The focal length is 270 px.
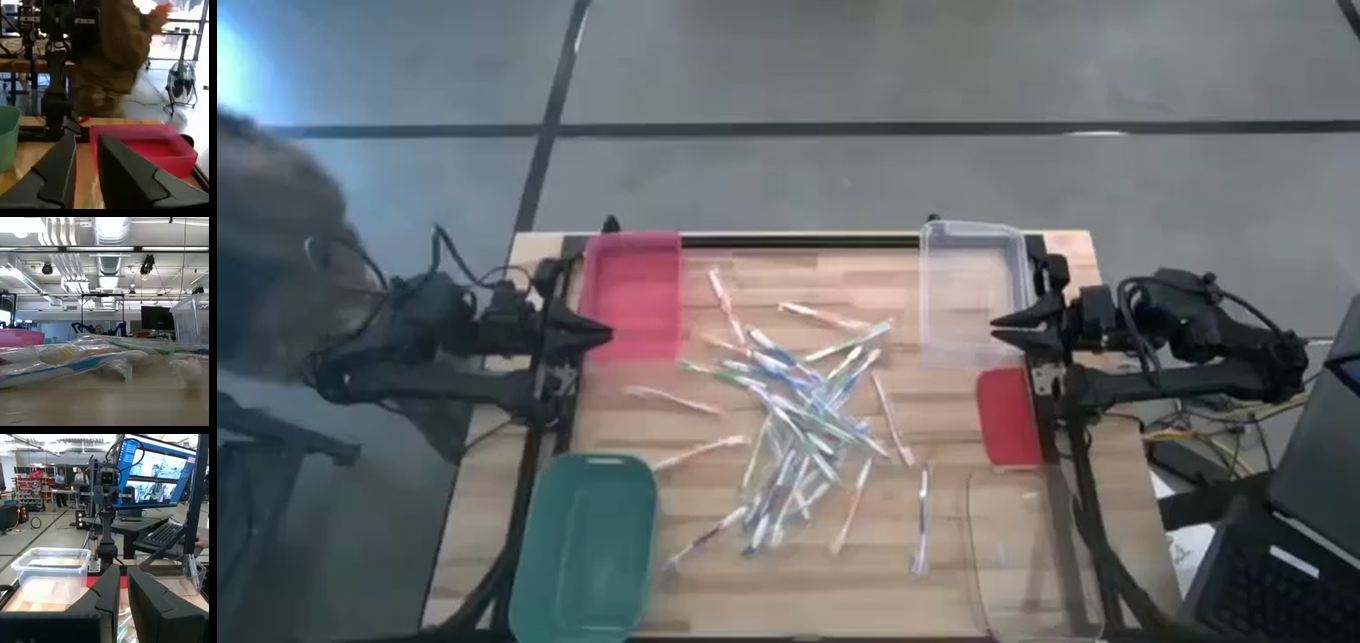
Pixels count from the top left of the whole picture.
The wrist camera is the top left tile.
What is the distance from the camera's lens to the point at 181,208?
56 mm

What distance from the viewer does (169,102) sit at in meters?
3.69

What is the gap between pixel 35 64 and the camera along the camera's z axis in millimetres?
1679

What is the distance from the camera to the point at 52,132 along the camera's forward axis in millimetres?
825

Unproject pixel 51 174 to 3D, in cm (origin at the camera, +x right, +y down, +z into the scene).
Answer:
(-1.4, 1.8, 7.1)

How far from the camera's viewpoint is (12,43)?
6.579 feet

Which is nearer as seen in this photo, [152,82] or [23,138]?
[23,138]

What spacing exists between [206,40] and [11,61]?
11.452 feet

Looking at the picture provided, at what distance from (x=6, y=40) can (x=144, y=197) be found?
2226 mm

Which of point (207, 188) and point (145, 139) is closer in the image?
point (207, 188)

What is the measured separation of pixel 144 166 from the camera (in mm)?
79

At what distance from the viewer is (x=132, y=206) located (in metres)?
0.07

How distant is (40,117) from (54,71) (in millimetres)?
187

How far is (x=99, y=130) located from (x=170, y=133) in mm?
217

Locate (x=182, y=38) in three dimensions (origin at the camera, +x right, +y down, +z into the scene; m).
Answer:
(1.164, -1.009, 4.332)

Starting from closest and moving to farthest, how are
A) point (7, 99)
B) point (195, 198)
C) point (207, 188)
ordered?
point (195, 198) → point (207, 188) → point (7, 99)

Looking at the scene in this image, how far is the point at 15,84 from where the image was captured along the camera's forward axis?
271.2 cm
